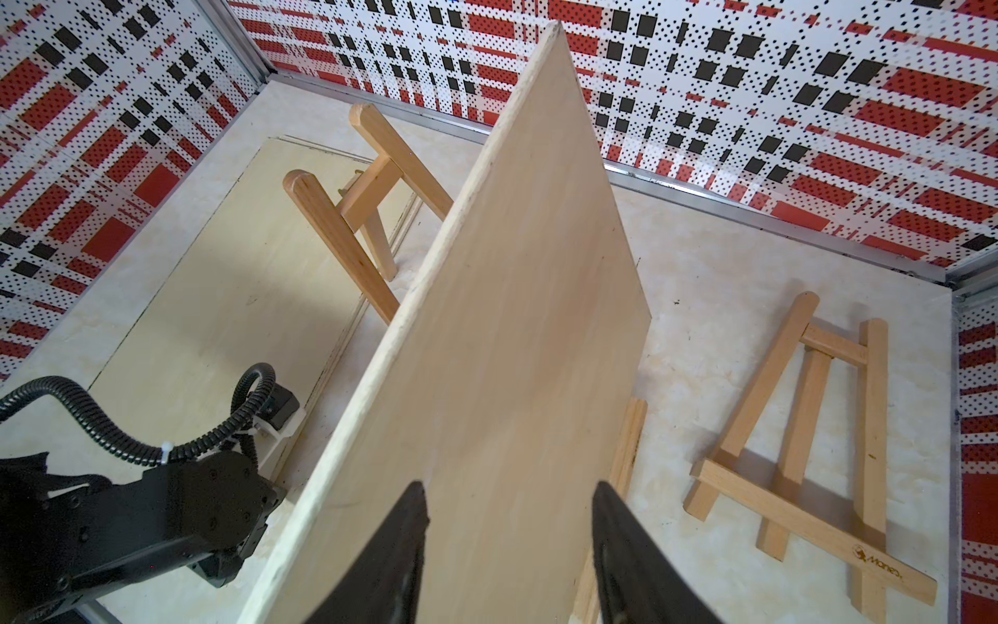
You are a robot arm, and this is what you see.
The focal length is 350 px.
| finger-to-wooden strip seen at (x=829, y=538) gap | 393 mm |
